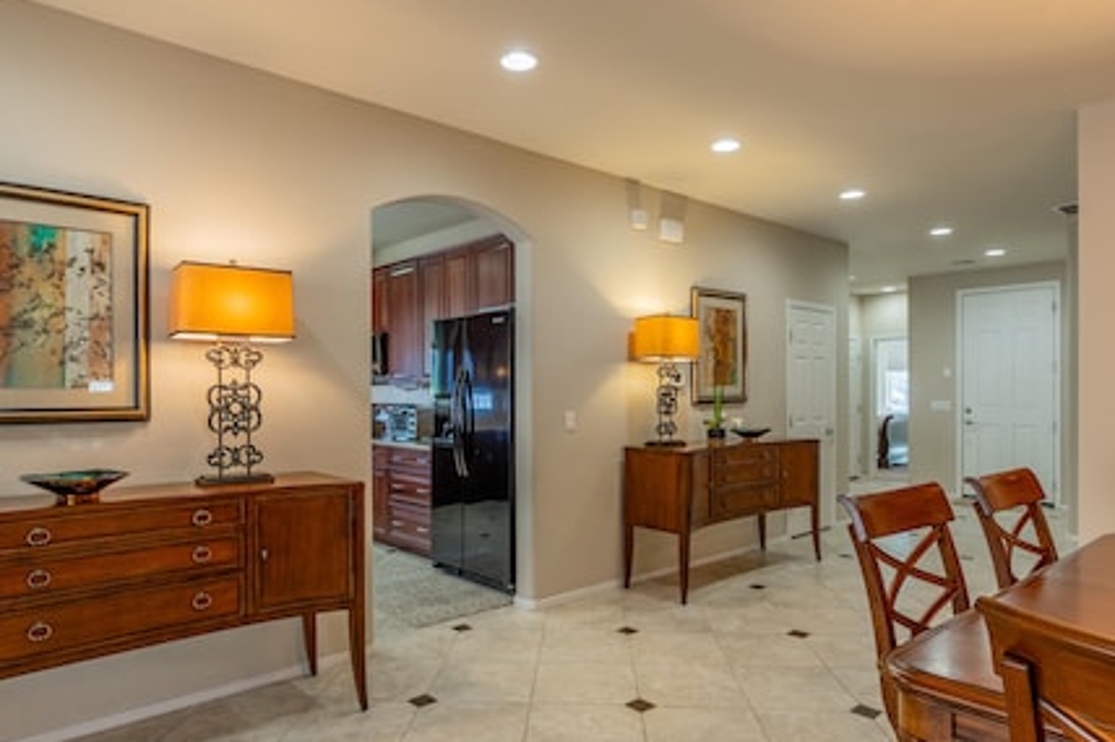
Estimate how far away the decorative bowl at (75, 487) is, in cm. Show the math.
Opposite edges: (22, 481), (129, 472)
Physical size ≈ 35.3 cm
Size in pixels = √((129 − 22)² + (481 − 472)²) = 107 px
Focal length ≈ 740 px
Depth = focal length × physical size / size in pixels = 740 × 35.3 / 107 = 244.1 cm
